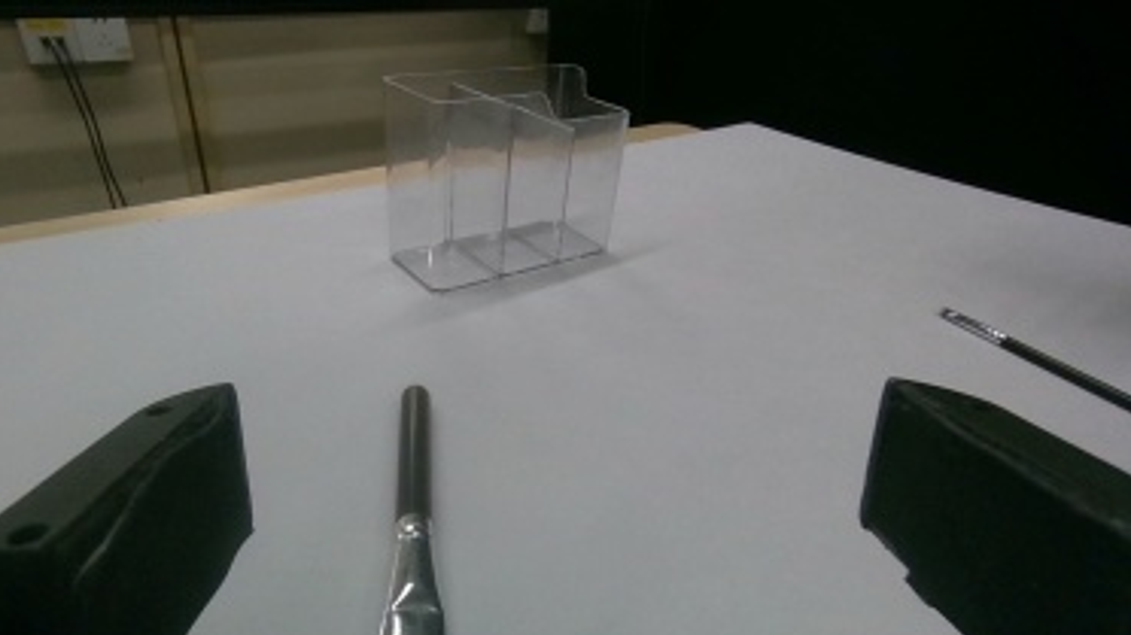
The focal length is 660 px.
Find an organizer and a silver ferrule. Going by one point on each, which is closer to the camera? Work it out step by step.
Organizer: pixel (506, 144), depth ≈ 33.1 cm
Silver ferrule: pixel (415, 615), depth ≈ 18.4 cm
Compare the depths: 18.4 < 33.1
Closer: silver ferrule
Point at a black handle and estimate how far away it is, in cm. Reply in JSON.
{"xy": [415, 402], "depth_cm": 26.2}
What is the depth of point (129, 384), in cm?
27.8
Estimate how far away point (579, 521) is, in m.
0.228
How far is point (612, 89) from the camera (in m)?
1.511
